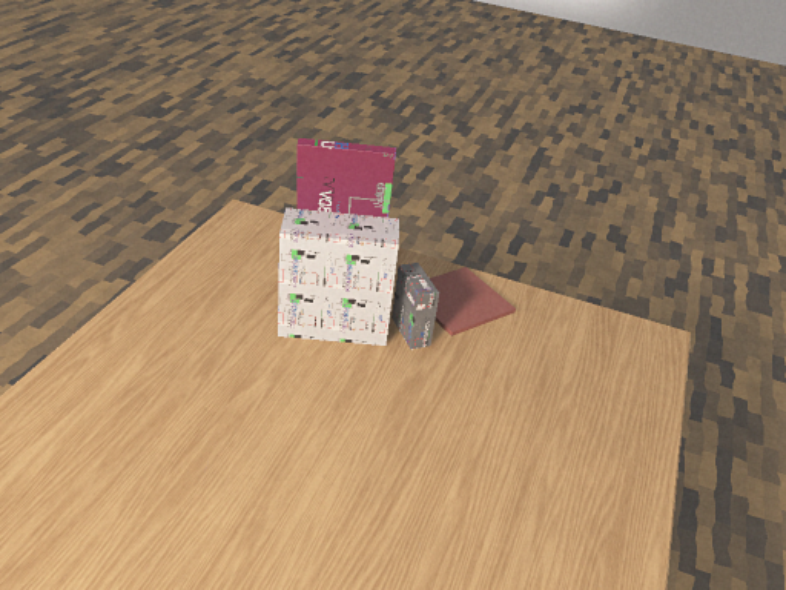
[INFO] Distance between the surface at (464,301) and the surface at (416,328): 11.1 cm
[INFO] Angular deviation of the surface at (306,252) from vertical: 0°
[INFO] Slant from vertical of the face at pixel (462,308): 90°
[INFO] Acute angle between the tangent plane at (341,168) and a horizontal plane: 78°
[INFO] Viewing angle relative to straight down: 54°
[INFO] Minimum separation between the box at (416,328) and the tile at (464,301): 2.0 cm
